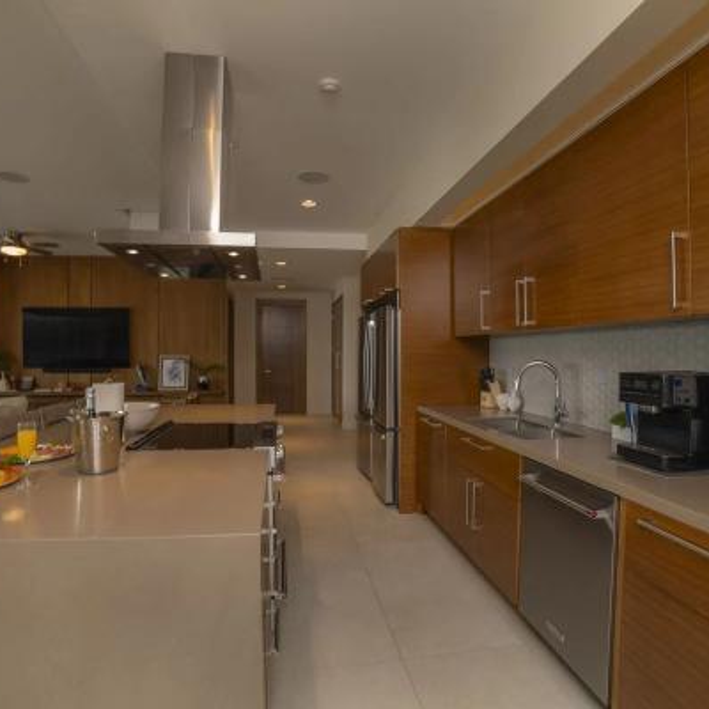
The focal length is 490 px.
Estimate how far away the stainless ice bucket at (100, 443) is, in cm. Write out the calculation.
Opposite edges: (97, 412), (97, 475)
True size ~ 21.2 cm
Apparent size = 475 - 412 = 63 px
Depth = focal length * true size / apparent size = 490 * 21.2 / 63 = 164.9 cm
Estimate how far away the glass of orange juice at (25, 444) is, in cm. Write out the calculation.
Opposite edges: (27, 421), (27, 462)
True size ~ 15.6 cm
Apparent size = 462 - 421 = 41 px
Depth = focal length * true size / apparent size = 490 * 15.6 / 41 = 186.4 cm
